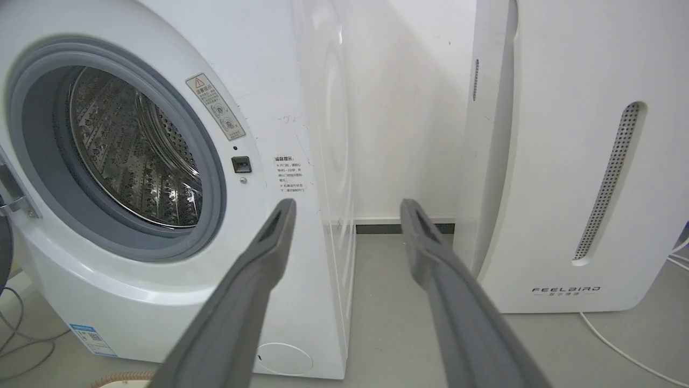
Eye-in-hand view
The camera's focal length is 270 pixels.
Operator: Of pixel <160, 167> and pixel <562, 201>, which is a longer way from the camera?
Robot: pixel <160, 167>
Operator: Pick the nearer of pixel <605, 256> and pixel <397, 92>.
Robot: pixel <605, 256>
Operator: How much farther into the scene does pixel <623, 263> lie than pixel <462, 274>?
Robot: 43.9 cm
